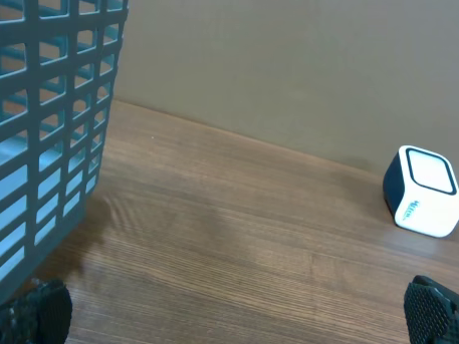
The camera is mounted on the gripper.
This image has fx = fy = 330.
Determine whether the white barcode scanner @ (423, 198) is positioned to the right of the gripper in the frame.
Yes

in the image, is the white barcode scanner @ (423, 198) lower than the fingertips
No.

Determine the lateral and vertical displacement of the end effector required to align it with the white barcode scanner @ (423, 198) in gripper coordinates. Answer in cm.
Move the gripper 25.6 cm to the right and 15.1 cm down.

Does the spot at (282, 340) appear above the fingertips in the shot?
No.

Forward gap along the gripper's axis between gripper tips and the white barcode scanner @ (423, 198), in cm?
About 32.8 cm, forward only.

